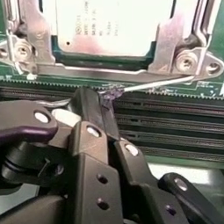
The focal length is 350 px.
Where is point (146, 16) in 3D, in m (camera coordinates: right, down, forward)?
(0.013, -0.036, 0.137)

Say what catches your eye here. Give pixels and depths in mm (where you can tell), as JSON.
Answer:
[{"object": "cpu cover", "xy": [16, 5], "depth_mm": 137}, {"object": "thin wire locking lever", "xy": [158, 84]}]

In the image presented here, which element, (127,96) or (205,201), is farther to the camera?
(127,96)

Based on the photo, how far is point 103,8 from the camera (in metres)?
0.135

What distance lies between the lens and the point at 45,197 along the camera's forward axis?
85 mm

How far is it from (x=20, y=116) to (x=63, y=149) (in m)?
0.017

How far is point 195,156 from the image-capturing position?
0.617 ft

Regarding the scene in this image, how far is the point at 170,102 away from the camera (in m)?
0.169

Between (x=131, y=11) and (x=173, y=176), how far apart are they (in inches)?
2.49

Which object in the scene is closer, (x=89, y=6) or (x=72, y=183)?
(x=72, y=183)

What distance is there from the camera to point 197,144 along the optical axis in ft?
0.601

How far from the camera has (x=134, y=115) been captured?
0.574ft

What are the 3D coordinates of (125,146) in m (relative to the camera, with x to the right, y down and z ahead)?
(0.005, 0.013, 0.129)

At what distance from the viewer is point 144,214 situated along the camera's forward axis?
0.095 meters

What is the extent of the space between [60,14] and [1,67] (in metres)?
0.045

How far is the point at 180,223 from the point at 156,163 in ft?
0.354

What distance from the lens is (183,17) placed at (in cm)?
13.8

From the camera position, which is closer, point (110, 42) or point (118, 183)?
point (118, 183)
